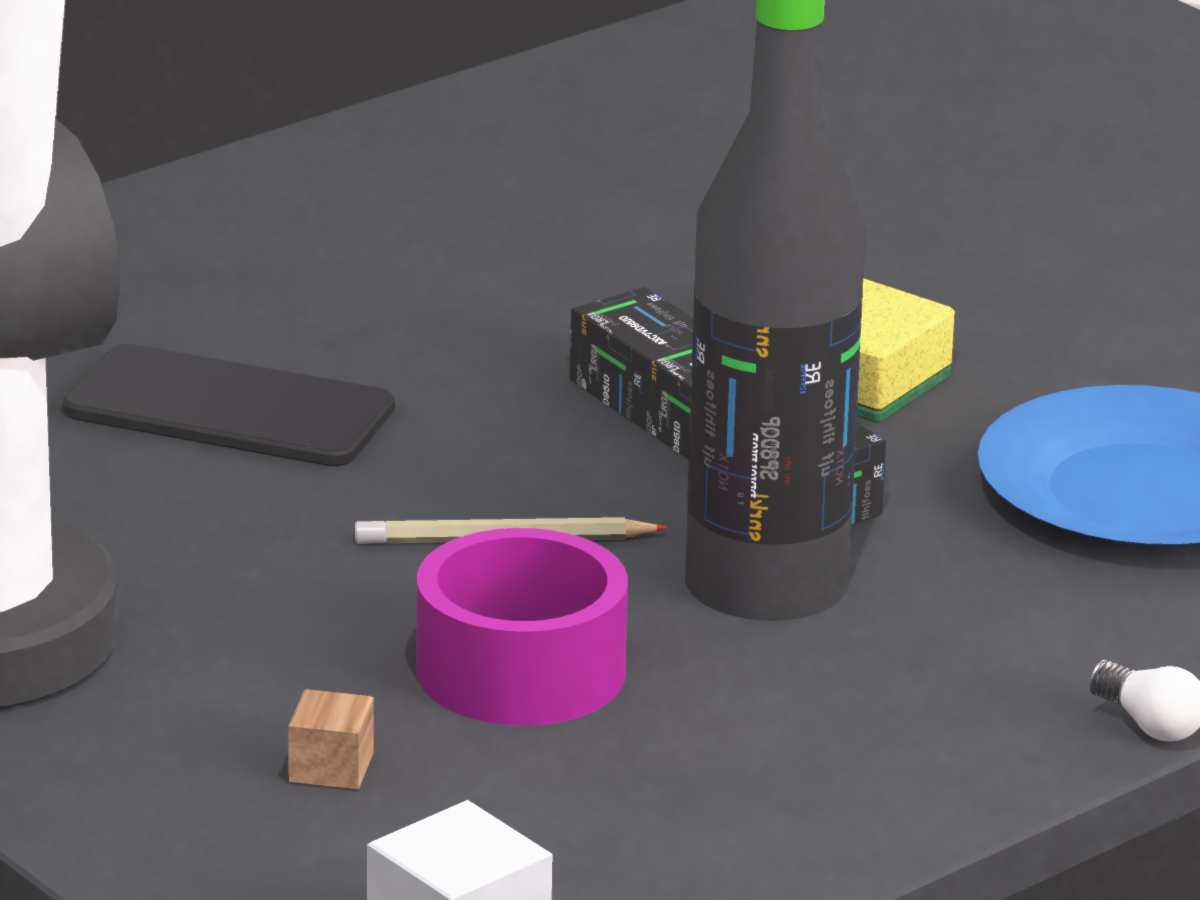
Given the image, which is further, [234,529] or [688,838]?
[234,529]

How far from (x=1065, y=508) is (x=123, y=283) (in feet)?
1.710

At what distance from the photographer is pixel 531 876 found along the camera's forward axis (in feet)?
6.892

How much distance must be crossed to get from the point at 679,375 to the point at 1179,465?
0.246 metres

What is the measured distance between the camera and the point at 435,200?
2.771m

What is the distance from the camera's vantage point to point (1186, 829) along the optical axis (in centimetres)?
338.3

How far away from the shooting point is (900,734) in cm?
229.4

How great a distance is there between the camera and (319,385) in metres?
2.561

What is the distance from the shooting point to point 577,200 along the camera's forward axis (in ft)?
9.101

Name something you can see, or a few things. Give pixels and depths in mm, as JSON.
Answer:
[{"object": "pencil", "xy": [467, 527], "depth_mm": 2434}]

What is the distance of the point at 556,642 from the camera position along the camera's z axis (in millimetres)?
2277

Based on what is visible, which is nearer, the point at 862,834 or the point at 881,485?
the point at 862,834

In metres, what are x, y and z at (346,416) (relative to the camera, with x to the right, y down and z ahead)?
(-0.123, -0.016, 2.532)

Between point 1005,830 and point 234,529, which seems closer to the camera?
point 1005,830

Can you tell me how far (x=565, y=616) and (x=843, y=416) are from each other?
0.545 ft

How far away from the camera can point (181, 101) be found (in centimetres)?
436.6

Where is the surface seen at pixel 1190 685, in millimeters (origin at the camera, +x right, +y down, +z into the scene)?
(259, 103, 2278)

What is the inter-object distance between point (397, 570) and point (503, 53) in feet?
6.859
